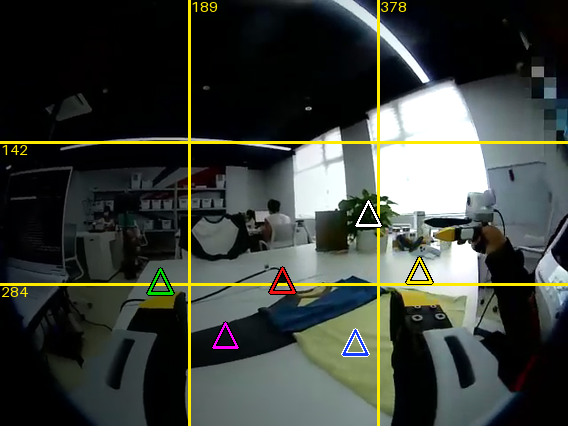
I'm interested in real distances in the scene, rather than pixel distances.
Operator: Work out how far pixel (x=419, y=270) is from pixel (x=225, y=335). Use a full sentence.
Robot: The distance separating pixel (x=419, y=270) and pixel (x=225, y=335) is roughly 67.2 centimetres.
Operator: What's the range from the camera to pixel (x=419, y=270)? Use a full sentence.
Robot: Pixel (x=419, y=270) sits 55.7 centimetres from the camera.
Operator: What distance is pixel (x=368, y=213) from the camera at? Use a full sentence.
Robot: The distance between the camera and pixel (x=368, y=213) comes out to 103.5 centimetres.
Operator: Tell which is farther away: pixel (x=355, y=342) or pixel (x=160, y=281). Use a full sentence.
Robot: Of the two, pixel (x=355, y=342) and pixel (x=160, y=281), the farther is pixel (x=160, y=281).
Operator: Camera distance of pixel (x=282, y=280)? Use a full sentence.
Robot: In camera coordinates, pixel (x=282, y=280) has a depth of 61.2 centimetres.
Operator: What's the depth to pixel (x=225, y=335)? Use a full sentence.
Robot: The depth of pixel (x=225, y=335) is 29.3 centimetres.
